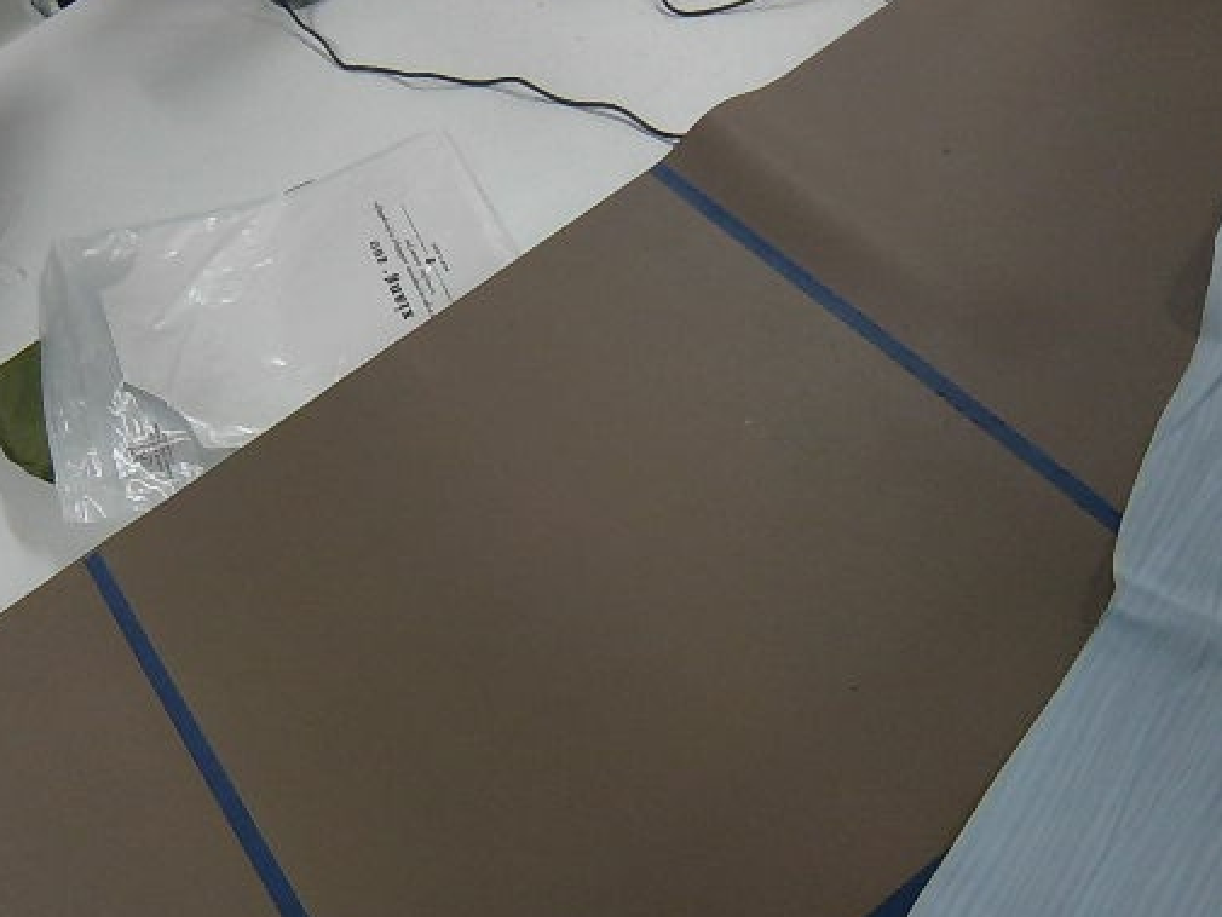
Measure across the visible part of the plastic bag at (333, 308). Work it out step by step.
Actual size ≈ 34.2 cm
Edges: (43, 394), (512, 255)
Apparent size = √((512 - 43)² + (394 - 255)²) = 489 px
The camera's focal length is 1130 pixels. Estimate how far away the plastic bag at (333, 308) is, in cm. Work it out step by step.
Depth = focal length · actual size / apparent size = 1130 · 34.2 / 489 = 79.0 cm
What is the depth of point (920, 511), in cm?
53.6
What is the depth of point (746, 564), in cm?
54.1
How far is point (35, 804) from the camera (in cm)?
55.8
